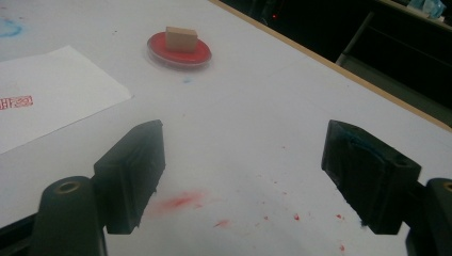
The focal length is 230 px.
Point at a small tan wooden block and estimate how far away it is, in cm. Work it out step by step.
Pixel: (181, 36)
Edge pixels: (166, 38), (196, 41)
Apparent size = sqrt((196 - 166)**2 + (41 - 38)**2) = 30 px
Physical size ~ 3.6 cm
Distance from the camera = focal length * physical size / apparent size = 230 * 3.6 / 30 = 27.6 cm
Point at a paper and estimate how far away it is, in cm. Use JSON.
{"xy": [57, 89], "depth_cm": 20.3}
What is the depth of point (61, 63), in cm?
22.8
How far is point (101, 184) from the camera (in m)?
0.066
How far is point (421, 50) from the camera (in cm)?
126.0
